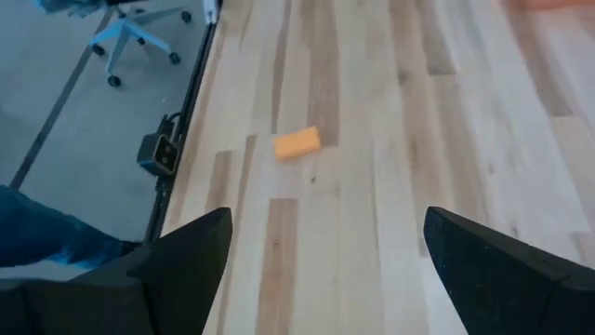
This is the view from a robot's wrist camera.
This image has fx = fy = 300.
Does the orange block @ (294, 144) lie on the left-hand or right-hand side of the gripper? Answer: Left, no doubt.
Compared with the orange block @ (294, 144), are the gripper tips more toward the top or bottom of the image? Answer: The gripper tips are closer to the bottom edge than the orange block @ (294, 144).
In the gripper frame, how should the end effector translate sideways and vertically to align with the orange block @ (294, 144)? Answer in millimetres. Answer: Go 20 mm to the left and 55 mm down.
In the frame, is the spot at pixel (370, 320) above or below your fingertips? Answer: The spot at pixel (370, 320) appears below the fingertips in the frame.
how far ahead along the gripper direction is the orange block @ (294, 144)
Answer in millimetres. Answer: That'd be 296 mm.
